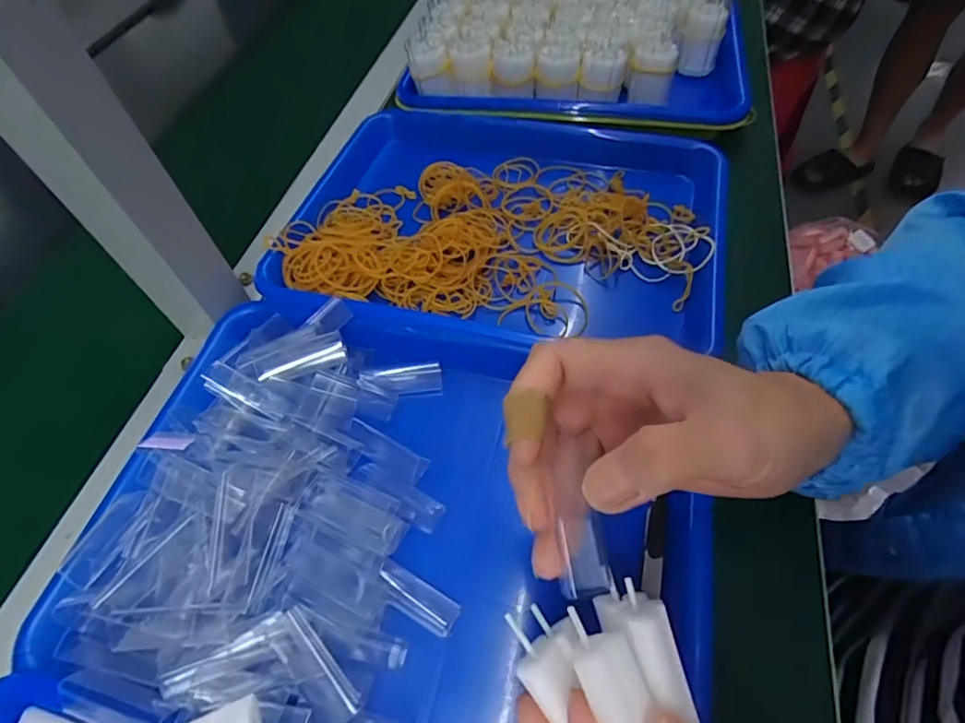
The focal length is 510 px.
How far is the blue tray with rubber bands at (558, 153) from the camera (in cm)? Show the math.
Opposite edges: (263, 254), (723, 292)
Actual span ≈ 39.6 cm
Span in the image = √((723 − 263)² + (292 − 254)²) = 462 px
Distance = focal length × actual span ÷ span in the image = 510 × 39.6 ÷ 462 = 43.7 cm
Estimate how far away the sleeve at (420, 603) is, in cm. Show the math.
Opposite edges: (379, 574), (453, 624)
Actual span ≈ 4.8 cm
Span in the image = √((453 − 379)² + (624 − 574)²) = 89 px
Distance = focal length × actual span ÷ span in the image = 510 × 4.8 ÷ 89 = 27.5 cm
